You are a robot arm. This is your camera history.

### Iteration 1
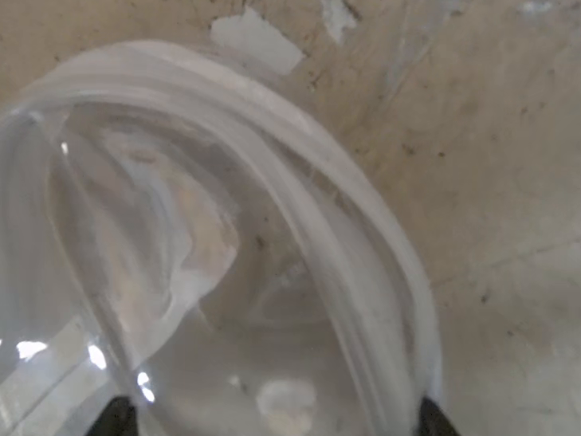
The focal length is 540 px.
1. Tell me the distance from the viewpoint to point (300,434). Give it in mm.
110 mm.

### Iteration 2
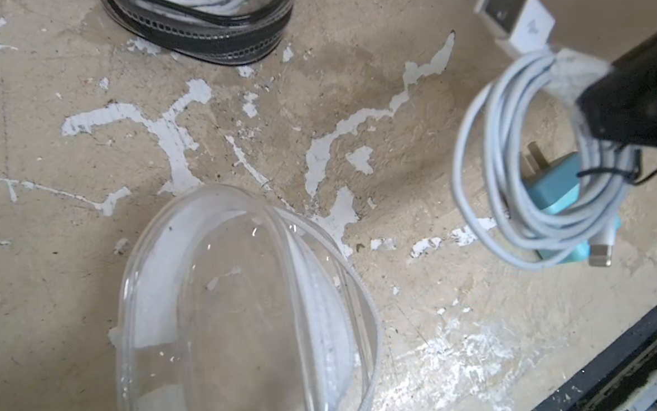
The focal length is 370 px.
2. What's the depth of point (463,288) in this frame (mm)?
205 mm.
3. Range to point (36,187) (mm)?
166 mm.

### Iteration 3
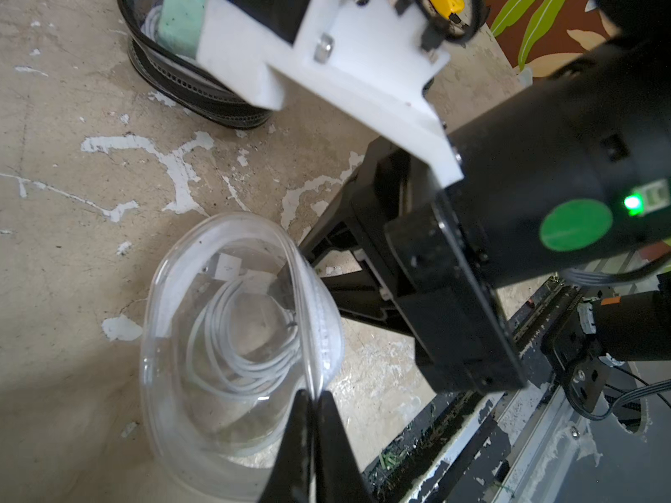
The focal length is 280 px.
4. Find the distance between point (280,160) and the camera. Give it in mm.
209 mm.

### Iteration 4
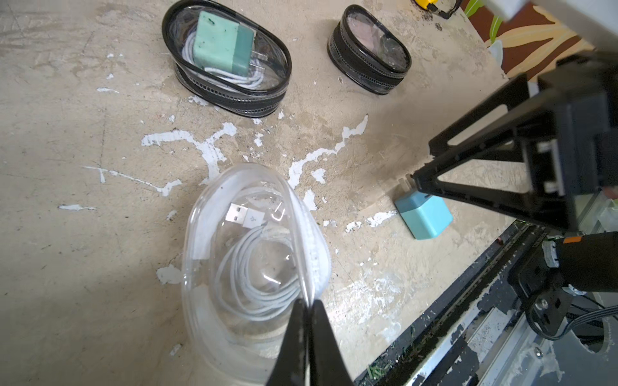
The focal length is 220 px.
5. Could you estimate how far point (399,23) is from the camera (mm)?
363 mm.
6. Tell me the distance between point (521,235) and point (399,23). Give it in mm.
357 mm.
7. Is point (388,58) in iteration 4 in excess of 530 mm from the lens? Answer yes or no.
No.
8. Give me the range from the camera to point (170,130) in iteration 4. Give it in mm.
177 mm.
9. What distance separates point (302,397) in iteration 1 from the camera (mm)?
108 mm.
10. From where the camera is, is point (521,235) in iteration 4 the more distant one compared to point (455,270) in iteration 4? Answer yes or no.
Yes.
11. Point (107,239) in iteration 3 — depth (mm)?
137 mm.
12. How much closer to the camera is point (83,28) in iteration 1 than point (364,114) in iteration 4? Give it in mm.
161 mm.
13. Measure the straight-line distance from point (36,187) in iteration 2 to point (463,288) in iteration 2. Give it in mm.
216 mm.
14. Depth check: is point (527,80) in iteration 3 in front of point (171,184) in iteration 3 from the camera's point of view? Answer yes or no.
No.
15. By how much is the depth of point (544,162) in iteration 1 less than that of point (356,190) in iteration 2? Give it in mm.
117 mm.
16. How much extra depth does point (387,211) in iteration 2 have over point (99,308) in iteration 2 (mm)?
47 mm.
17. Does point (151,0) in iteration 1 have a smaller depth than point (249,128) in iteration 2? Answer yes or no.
Yes.
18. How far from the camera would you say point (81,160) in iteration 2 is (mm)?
174 mm.
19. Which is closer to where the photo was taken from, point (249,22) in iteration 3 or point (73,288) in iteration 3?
Point (249,22) in iteration 3.
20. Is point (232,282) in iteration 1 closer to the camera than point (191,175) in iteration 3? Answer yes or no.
Yes.
